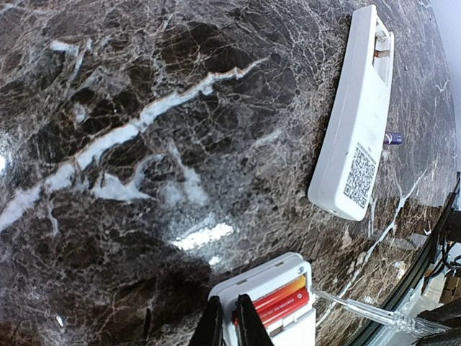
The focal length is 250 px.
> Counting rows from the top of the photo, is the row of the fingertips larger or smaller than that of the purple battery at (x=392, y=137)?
Larger.
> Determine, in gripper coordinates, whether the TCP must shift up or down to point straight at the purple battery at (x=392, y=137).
Up.
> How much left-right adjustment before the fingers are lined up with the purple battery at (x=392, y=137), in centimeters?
12.9 cm to the right.
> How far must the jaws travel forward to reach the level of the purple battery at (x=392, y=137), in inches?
3.8 in.
